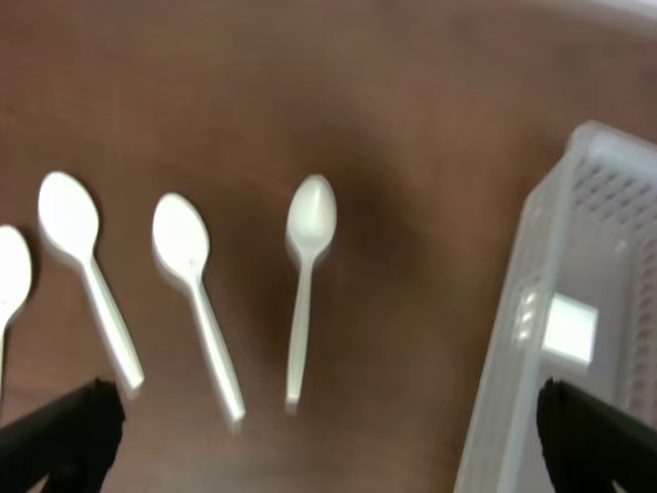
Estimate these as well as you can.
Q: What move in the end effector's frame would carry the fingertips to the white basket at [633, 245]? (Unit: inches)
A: Right: 10.3 in; down: 3.6 in; forward: 10.5 in.
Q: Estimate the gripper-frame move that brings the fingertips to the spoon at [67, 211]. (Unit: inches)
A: Left: 7.6 in; down: 1.9 in; forward: 9.4 in.
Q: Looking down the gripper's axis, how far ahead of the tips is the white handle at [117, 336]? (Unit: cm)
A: 18.1 cm.
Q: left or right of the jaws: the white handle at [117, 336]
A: Left.
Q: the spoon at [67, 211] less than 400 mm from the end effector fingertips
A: Yes.
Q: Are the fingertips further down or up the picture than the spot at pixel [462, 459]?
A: Up.
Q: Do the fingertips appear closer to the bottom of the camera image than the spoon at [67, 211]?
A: Yes.
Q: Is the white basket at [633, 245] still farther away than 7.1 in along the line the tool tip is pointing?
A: Yes.
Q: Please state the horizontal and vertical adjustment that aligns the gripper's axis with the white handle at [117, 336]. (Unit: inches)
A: Left: 5.8 in; down: 4.8 in.
